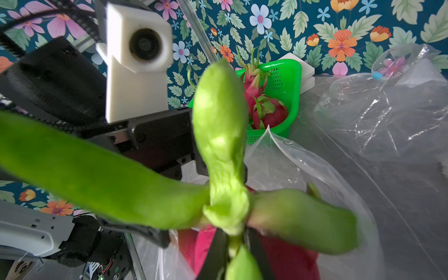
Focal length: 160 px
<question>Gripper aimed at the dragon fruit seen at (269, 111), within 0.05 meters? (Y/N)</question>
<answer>N.</answer>
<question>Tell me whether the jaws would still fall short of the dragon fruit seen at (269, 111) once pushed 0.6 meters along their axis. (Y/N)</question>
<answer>N.</answer>
